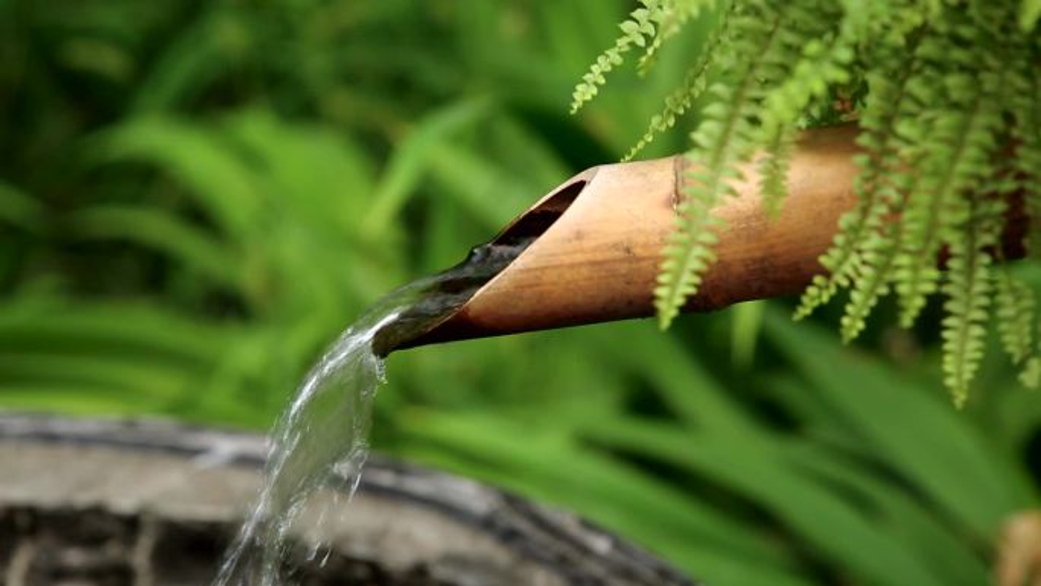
[INFO] distance camera to the fern frond near x=868, y=195: 1.20m
[INFO] camera depth of the bamboo pipe: 1.21m
[INFO] the bamboo pipe width: 0.08m
